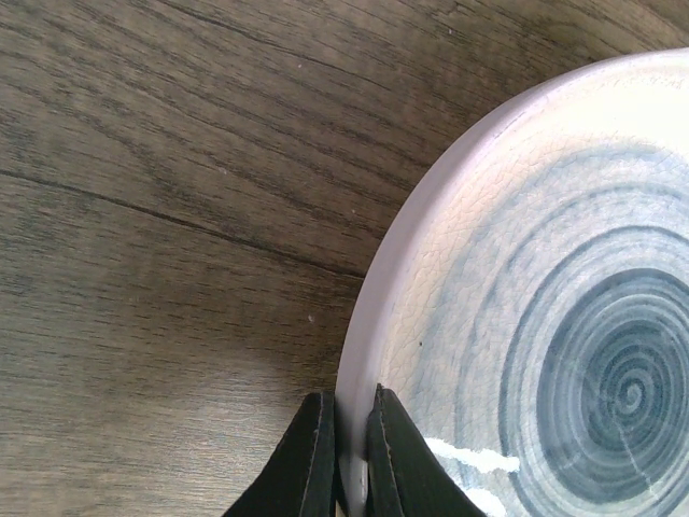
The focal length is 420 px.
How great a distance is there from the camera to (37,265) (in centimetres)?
11.0

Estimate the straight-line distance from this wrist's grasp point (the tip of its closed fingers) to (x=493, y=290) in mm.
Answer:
47

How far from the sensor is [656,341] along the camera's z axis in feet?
0.41

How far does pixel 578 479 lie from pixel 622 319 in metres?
0.05

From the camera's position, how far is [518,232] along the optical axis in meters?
0.11

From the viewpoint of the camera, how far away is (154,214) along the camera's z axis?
0.12m

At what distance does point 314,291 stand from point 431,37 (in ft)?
0.33

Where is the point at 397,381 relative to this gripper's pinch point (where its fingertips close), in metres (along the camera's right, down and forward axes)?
(0.011, -0.007, 0.004)

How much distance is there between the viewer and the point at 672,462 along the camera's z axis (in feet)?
0.43

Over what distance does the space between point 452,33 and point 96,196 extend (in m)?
0.13

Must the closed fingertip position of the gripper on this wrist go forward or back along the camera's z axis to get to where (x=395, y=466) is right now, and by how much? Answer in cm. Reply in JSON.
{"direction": "back", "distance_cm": 3.5}

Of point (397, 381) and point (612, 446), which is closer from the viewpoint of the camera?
point (397, 381)

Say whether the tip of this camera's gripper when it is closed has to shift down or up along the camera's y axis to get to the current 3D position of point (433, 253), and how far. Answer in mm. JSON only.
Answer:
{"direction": "up", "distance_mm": 37}

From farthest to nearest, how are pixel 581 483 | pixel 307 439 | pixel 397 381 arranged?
pixel 581 483 → pixel 397 381 → pixel 307 439

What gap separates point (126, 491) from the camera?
12.2 centimetres

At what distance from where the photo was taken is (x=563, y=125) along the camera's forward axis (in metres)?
0.10

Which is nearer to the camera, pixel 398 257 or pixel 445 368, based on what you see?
pixel 398 257

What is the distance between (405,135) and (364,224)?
36 millimetres

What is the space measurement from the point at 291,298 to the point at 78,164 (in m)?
0.07

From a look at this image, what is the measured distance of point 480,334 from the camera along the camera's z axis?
0.11m

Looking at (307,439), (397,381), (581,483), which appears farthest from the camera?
(581,483)

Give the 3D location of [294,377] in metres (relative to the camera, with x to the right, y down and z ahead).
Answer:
(-0.018, 0.038, 0.139)

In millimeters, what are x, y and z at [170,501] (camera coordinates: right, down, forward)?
(-54, 72, 126)

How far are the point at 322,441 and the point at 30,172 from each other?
10.3 cm

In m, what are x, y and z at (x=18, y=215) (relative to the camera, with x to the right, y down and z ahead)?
(-0.086, -0.012, 0.108)

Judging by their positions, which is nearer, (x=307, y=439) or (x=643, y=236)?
(x=307, y=439)

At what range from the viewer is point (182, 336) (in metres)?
0.12
